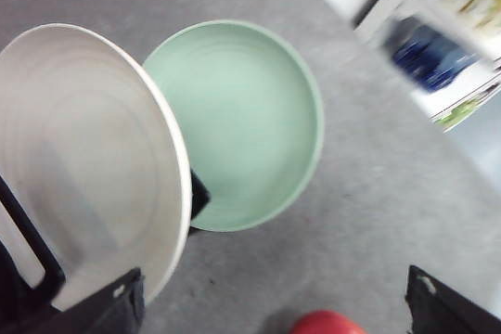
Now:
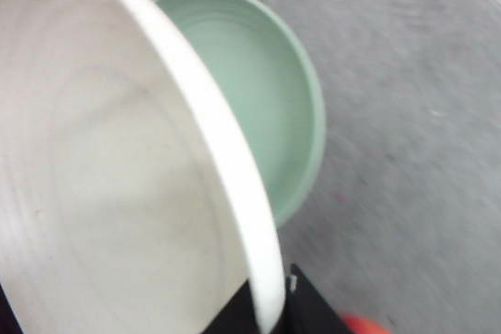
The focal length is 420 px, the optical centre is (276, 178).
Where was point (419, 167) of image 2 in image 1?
[367, 206]
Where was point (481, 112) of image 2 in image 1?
[410, 174]
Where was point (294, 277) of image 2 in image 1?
on the gripper
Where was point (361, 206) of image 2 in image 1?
[323, 229]
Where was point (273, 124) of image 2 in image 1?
[276, 135]
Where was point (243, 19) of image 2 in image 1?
[265, 51]
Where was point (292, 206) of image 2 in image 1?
[290, 198]
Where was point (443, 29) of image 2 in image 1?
[382, 109]
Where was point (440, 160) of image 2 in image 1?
[382, 203]
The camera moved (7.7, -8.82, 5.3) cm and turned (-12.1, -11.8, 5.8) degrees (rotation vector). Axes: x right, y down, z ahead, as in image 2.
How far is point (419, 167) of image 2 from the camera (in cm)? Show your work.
Same point in image 1: (367, 206)
Lens distortion: small
With the camera's turn undone = (367, 206) rotated by (12.1, 11.8, -5.8) degrees = (463, 101)
Parallax in y = 101 - 167 = -66 px
Pixels from centre = 101 - 178 = -77 px
Depth = (focal length * move down - pixels from centre * move ahead) / parallax = (420 * (-8.82) - (-77) * 5.3) / (-66) = (-3704.4 - (-408.1)) / (-66) = -3296.3 / (-66) = 49.9 cm
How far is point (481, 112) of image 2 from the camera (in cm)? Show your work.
Same point in image 1: (410, 174)
Lens distortion: small
With the camera's turn undone = (410, 174) rotated by (12.1, 11.8, -5.8) degrees = (514, 59)
Parallax in y = 59 - 112 = -53 px
Pixels from centre = 59 - 178 = -119 px
Depth = (focal length * move down - pixels from centre * move ahead) / parallax = (420 * (-8.82) - (-119) * 5.3) / (-53) = (-3704.4 - (-630.7)) / (-53) = -3073.7 / (-53) = 58.0 cm
